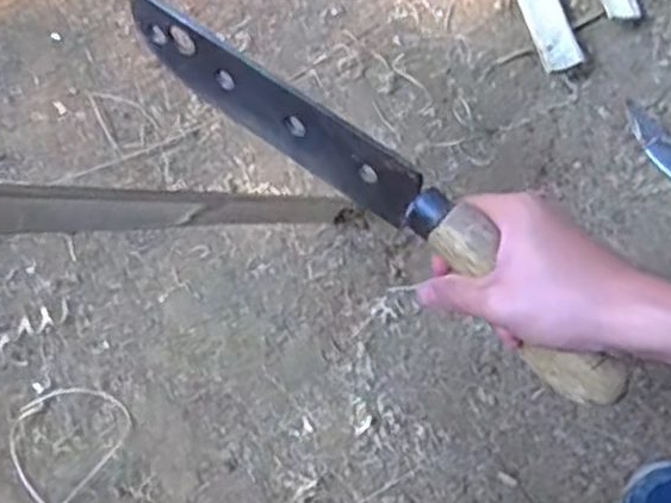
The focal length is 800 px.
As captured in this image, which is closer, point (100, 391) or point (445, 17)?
point (100, 391)

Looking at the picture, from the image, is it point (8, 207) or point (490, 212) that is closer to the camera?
point (8, 207)

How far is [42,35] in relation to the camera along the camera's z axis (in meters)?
0.775

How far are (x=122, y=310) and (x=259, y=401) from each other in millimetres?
142

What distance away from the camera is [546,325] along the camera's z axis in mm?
416

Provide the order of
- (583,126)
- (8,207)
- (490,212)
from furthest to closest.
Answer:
(583,126) > (490,212) > (8,207)

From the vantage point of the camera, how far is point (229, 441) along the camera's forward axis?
0.640 metres

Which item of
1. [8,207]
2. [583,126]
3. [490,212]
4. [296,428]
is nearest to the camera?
[8,207]

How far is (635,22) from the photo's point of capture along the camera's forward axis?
2.348 ft

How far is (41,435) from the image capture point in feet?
2.171

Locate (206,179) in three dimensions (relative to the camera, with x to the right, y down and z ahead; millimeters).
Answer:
(-114, -66, 721)

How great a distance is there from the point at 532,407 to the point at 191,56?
0.370 metres

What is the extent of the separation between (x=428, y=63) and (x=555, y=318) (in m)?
0.376

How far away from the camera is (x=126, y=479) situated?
63.8 centimetres

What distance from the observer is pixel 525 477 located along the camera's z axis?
61.1cm

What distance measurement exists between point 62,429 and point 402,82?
16.13 inches

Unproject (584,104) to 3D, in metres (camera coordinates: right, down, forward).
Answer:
(0.230, -0.136, 0.713)

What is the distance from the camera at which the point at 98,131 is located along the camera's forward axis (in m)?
0.745

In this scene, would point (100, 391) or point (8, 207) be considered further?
point (100, 391)

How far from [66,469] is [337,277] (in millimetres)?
260

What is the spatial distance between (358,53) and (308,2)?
0.079m

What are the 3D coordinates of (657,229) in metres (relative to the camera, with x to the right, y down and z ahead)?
(0.279, -0.019, 0.672)

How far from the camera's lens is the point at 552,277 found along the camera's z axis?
1.368 ft
